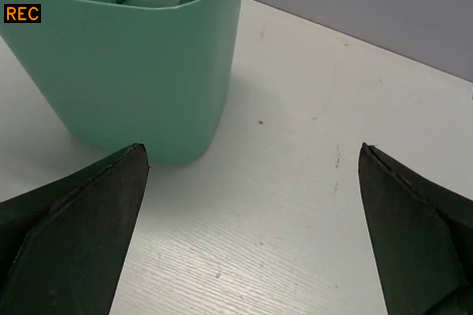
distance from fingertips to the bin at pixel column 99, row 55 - 19 centimeters
